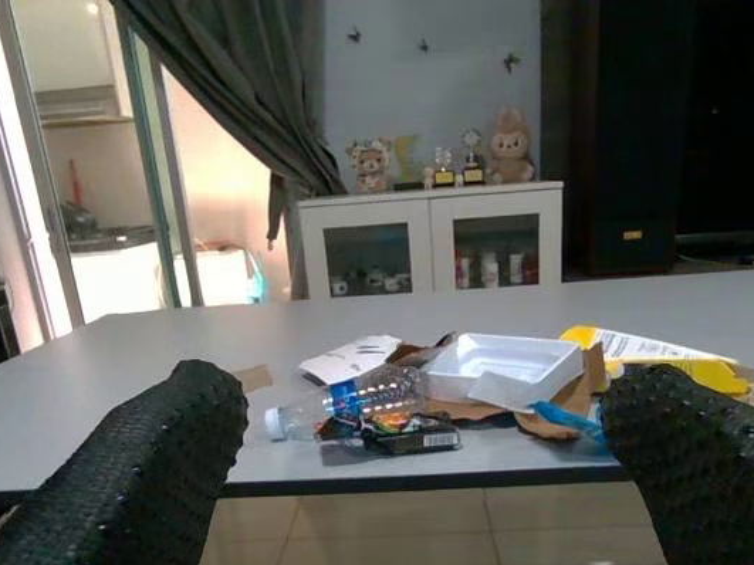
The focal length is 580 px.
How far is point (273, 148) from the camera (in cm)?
171.9
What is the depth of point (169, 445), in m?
0.074
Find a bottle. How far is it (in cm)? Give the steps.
Pixel: (392, 391)
Edge pixels: (267, 434), (425, 380)
Apparent size = √((425 − 267)² + (434 − 380)²) = 167 px
True size ≈ 14.7 cm
Distance from the camera = focal length × true size / apparent size = 580 × 14.7 / 167 = 51.1 cm
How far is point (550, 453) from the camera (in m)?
0.440
